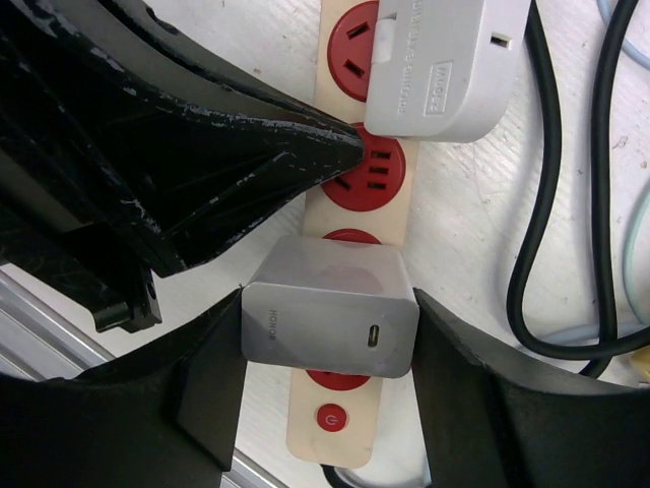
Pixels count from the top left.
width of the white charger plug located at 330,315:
54 mm.
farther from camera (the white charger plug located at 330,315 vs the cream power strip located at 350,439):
The cream power strip.
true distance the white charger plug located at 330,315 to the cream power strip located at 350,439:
110 mm.
